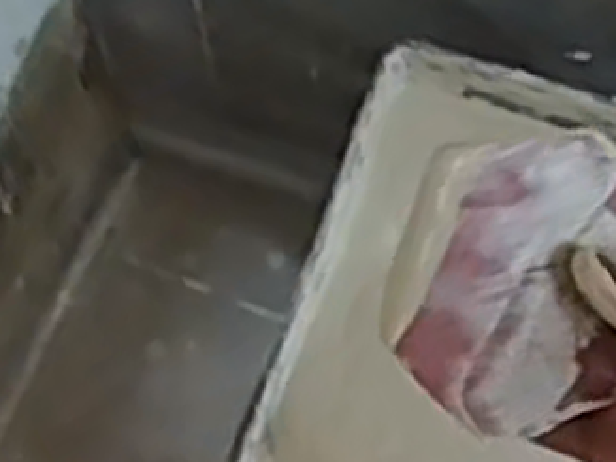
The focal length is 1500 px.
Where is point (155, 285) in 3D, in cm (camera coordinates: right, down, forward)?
(-14.3, 5.1, 141.4)

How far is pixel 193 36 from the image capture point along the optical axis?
114.6 cm

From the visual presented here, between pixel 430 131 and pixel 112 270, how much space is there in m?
0.543

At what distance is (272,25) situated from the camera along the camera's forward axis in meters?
1.114

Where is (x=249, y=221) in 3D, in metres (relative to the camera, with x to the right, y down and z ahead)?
(-0.055, -0.009, 1.430)

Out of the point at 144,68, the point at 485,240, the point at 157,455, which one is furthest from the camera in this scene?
the point at 157,455

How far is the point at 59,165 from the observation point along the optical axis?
125.8 centimetres

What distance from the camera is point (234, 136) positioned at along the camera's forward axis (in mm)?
1283

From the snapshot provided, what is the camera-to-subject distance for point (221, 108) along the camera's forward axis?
48.73 inches

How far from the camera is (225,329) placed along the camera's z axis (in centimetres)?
141.8

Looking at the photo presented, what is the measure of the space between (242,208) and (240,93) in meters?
0.236

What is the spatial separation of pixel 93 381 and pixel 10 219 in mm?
246

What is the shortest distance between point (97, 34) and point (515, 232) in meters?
0.796

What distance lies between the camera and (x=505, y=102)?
0.953m

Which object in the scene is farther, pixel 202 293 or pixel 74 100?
pixel 202 293

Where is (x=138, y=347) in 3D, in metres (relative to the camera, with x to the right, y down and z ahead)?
(-0.158, 0.109, 1.404)

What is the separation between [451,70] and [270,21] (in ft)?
0.699

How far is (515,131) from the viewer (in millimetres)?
959

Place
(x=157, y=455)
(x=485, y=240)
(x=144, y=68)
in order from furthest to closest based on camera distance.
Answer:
(x=157, y=455), (x=144, y=68), (x=485, y=240)

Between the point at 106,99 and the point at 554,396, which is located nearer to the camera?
the point at 554,396

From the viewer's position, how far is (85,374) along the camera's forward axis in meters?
1.387

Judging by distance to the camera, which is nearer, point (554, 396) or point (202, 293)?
point (554, 396)

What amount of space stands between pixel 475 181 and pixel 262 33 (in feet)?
2.244
